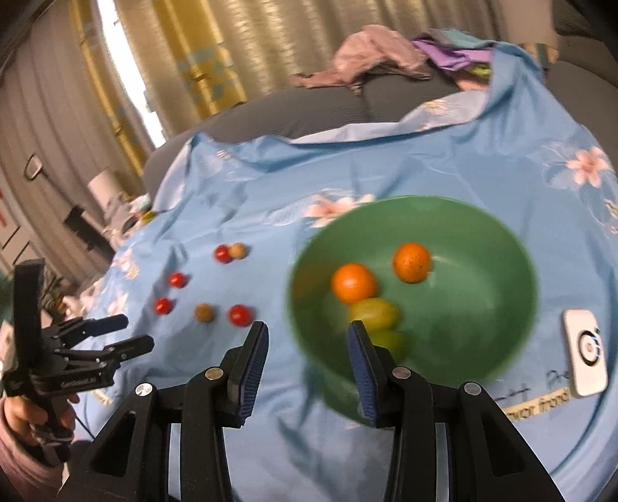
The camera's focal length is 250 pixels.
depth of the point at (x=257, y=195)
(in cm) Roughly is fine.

around 52 cm

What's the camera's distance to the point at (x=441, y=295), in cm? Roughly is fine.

around 22 cm

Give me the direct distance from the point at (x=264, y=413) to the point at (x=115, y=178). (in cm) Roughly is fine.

around 138 cm

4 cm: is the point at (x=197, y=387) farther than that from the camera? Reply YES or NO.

YES

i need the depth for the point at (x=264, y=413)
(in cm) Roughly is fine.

around 18 cm

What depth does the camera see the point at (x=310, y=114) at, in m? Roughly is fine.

around 0.57 m

